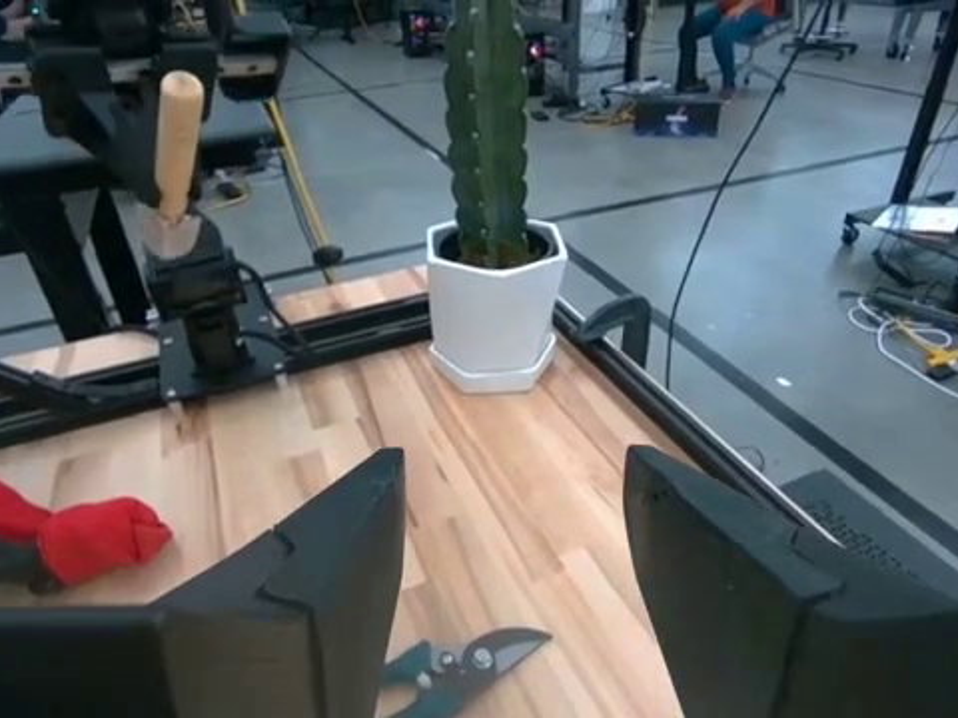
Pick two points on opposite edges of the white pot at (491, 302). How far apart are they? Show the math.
Physical size ≈ 11.8 cm
Opposite edges: (430, 306), (553, 306)
Size in pixels = 553 − 430 = 123 px
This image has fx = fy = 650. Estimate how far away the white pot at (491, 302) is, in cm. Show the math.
Distance from the camera = focal length × physical size / size in pixels = 650 × 11.8 / 123 = 62.4 cm
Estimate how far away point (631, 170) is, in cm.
370.8
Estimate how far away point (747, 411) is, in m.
1.913
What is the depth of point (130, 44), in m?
0.334
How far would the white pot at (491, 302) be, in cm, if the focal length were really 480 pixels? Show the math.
Distance from the camera = focal length × physical size / size in pixels = 480 × 11.8 / 123 = 46.0 cm
